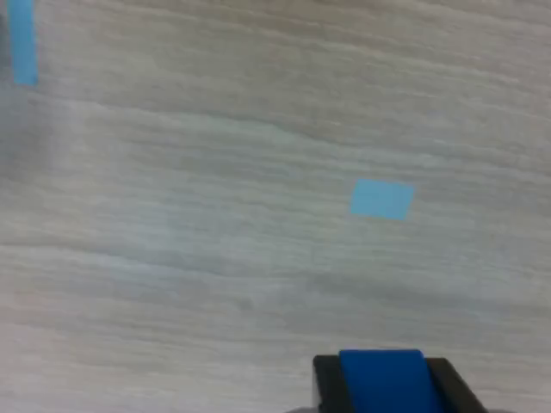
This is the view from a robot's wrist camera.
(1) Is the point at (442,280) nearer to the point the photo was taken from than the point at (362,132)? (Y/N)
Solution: N
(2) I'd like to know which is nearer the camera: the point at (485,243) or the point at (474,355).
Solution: the point at (485,243)
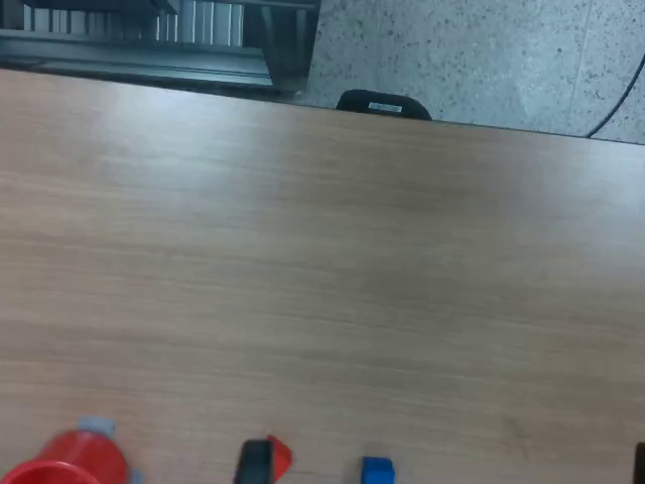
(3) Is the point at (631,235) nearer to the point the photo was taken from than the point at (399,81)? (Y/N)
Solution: Y
